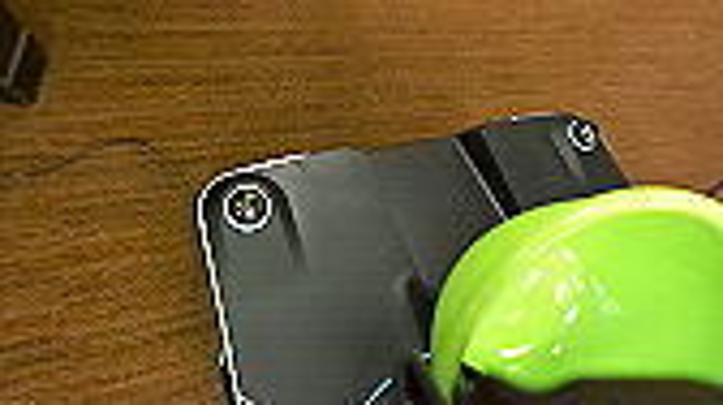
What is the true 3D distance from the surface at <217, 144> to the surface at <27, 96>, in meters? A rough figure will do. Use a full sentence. A string stretched from the surface at <217, 144> to the surface at <27, 96> would measure 0.33 meters.
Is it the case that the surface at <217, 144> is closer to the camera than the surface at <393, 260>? No.
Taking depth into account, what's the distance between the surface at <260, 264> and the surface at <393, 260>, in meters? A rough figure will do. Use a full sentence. The vector from the surface at <260, 264> to the surface at <393, 260> has a length of 0.16 meters.
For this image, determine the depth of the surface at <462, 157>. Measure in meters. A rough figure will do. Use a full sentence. The surface at <462, 157> lies at roughly 0.64 meters from the camera.
